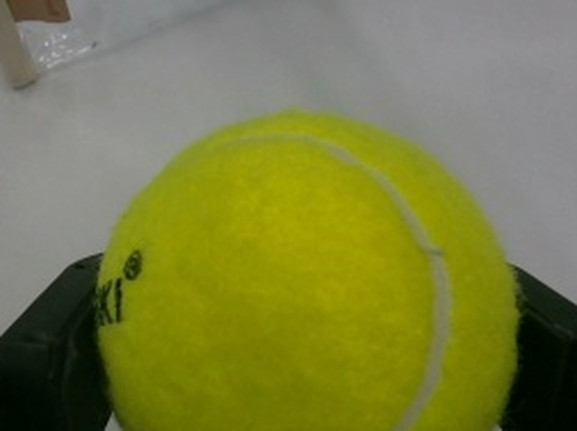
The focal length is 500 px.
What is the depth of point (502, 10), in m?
0.193
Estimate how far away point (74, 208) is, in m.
0.173
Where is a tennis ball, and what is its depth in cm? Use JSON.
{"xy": [306, 297], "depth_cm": 5.9}
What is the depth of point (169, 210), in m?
0.068
